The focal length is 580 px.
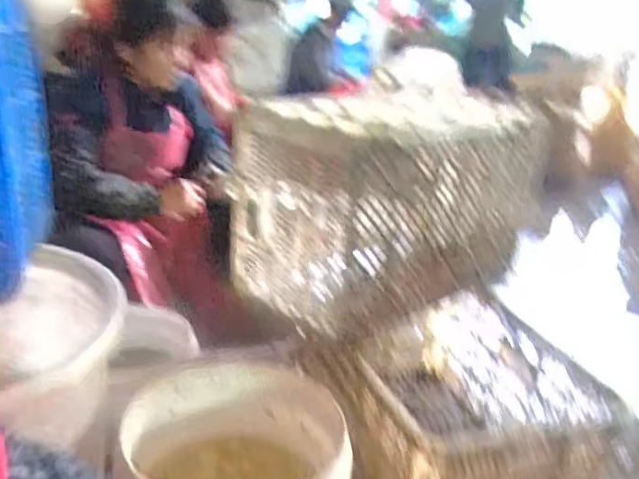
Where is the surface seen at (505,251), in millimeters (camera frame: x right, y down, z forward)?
(455, 28, 1428)

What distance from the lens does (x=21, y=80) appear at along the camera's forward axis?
0.835 m

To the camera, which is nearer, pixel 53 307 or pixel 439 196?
pixel 53 307

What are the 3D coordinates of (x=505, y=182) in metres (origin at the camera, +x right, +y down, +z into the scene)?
(0.403, -0.123, 1.265)

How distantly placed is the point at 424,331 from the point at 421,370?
119mm

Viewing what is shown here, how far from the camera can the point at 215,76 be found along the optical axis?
7.359 feet

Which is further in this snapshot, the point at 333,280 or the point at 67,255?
the point at 333,280

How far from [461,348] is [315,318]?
0.577 m

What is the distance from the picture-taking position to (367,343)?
5.162 ft

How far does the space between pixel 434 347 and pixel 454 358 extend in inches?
2.20

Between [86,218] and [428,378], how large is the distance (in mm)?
979

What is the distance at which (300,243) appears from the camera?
1.110m

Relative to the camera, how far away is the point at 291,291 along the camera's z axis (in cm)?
118.1

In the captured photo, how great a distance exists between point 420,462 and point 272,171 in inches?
22.37

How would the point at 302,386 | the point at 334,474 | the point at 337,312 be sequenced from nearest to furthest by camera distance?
1. the point at 334,474
2. the point at 302,386
3. the point at 337,312

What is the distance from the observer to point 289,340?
1.399 metres

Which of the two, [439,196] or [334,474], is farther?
[439,196]

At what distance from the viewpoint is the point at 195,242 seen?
5.300 ft

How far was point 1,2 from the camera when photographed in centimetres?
73.4

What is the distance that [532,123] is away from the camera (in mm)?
1171

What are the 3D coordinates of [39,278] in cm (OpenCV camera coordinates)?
(-46.5, 6.5, 96.1)

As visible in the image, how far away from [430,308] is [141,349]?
0.716 metres

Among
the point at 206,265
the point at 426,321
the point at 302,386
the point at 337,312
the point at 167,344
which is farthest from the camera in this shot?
the point at 206,265
